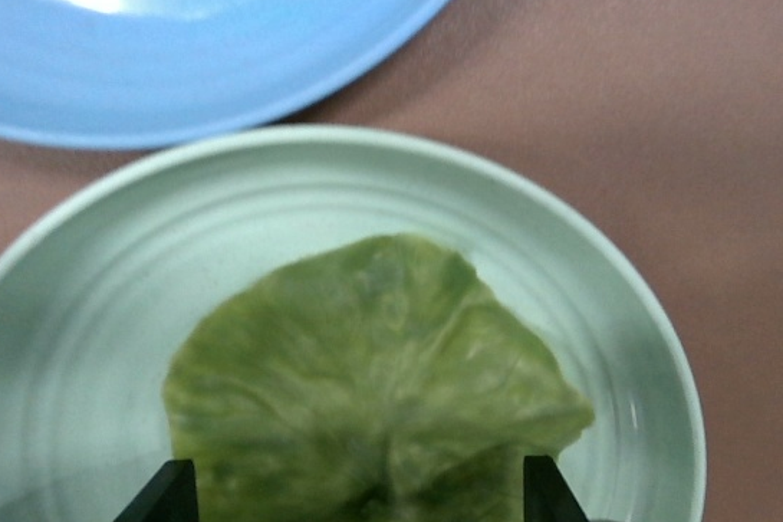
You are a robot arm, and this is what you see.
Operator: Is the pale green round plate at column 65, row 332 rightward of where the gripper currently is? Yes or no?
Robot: No
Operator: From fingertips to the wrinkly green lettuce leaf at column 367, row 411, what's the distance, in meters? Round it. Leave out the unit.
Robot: 0.03
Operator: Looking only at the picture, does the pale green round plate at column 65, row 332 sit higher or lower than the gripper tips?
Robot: Higher
